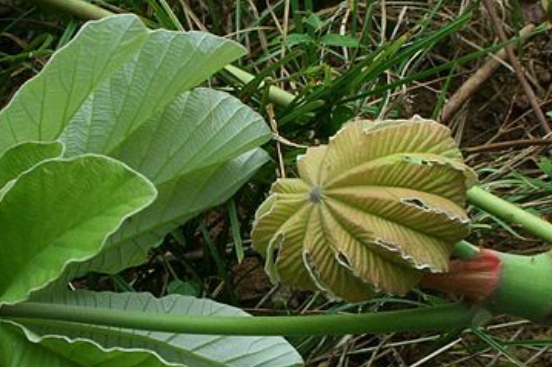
**Question:** Can the hand, opened 20 cm, get around the young bronze-colored leaf at (366, 211)? Yes or no?
**Answer:** yes

**Question:** Give me the depth of the young bronze-colored leaf at (366, 211).
**Answer:** approximately 86.3 cm

